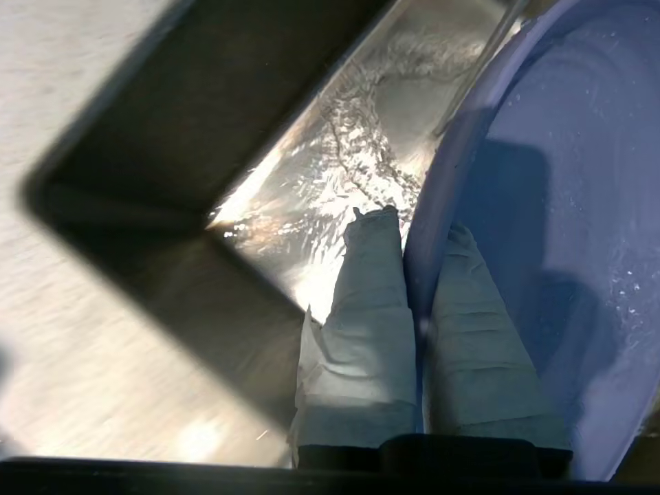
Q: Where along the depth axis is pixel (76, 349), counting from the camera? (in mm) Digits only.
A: 251
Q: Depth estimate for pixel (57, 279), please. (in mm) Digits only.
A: 254
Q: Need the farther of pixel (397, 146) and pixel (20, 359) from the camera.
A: pixel (397, 146)
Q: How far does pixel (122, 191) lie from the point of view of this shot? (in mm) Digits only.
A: 334
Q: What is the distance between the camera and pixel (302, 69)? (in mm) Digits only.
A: 430
